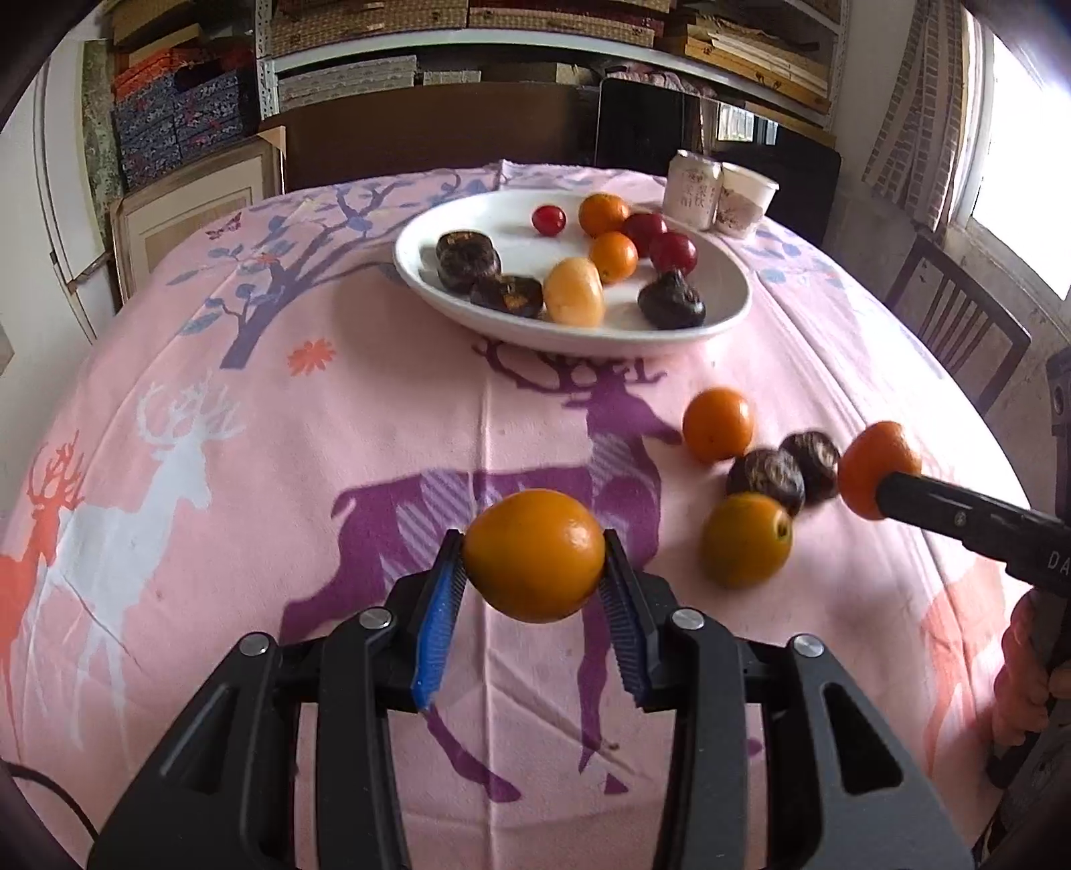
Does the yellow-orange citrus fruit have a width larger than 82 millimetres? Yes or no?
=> no
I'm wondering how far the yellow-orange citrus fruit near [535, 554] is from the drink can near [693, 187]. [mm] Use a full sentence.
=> The distance of the drink can from the yellow-orange citrus fruit is about 450 millimetres.
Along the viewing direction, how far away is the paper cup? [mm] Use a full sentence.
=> The camera depth at the paper cup is 364 millimetres.
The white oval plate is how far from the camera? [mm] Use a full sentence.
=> The white oval plate has a depth from the camera of 257 millimetres.
